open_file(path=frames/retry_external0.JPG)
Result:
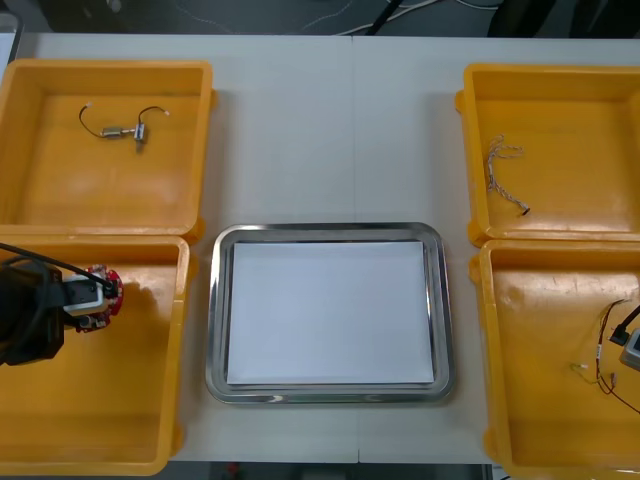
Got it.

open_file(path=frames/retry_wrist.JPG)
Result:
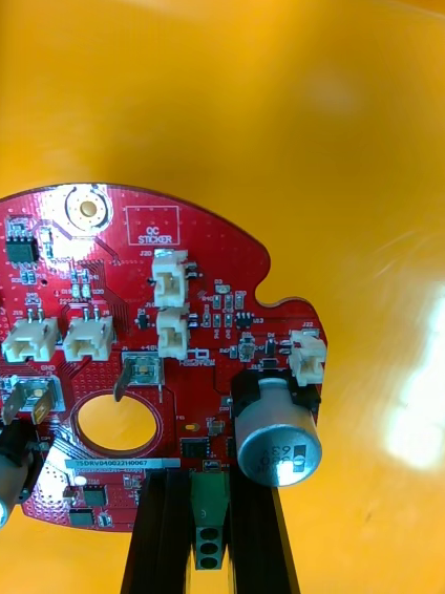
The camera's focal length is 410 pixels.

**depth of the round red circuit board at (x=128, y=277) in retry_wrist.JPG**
The camera is 8.4 cm from the round red circuit board at (x=128, y=277) in retry_wrist.JPG.

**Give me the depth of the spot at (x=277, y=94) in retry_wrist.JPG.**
About 12.6 cm from the camera.

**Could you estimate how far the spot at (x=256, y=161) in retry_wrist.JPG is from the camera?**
About 13.1 cm from the camera.

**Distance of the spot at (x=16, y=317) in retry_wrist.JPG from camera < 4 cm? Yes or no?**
no

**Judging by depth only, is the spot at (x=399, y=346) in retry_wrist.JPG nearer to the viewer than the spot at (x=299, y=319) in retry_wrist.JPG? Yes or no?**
no

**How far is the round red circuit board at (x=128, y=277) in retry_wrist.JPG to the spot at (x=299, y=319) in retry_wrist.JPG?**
About 3.8 cm, straight-line.

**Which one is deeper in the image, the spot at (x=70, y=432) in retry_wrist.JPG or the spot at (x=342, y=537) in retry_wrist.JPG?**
I'd go with the spot at (x=342, y=537) in retry_wrist.JPG.

